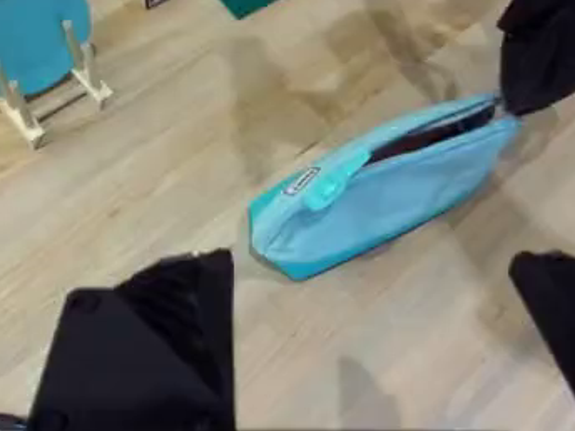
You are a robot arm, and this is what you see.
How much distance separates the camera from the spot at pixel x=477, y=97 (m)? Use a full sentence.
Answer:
The z-distance from the camera to the spot at pixel x=477, y=97 is 0.479 m.
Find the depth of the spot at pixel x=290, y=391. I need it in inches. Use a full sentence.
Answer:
From the viewpoint of this photo, the spot at pixel x=290, y=391 is 17.9 in away.
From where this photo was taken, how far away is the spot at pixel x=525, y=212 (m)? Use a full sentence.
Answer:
Measured from the camera, the spot at pixel x=525, y=212 is 0.552 m away.
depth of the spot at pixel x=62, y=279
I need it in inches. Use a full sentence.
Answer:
The estimated depth of the spot at pixel x=62, y=279 from the camera is 18.2 in.
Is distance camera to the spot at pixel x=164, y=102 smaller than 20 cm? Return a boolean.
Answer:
false
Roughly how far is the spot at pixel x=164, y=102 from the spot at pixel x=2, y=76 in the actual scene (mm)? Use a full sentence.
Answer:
The vector from the spot at pixel x=164, y=102 to the spot at pixel x=2, y=76 has a length of 139 mm.
